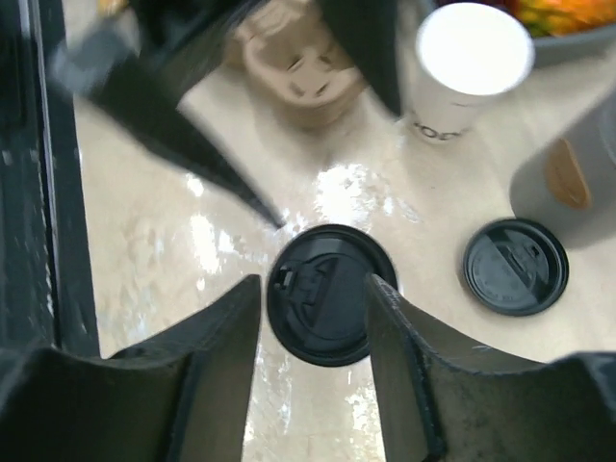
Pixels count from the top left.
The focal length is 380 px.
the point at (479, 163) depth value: 16 inches
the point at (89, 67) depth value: 4 inches
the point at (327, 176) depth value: 16 inches
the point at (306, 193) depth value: 16 inches
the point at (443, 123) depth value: 14 inches
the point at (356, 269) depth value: 10 inches
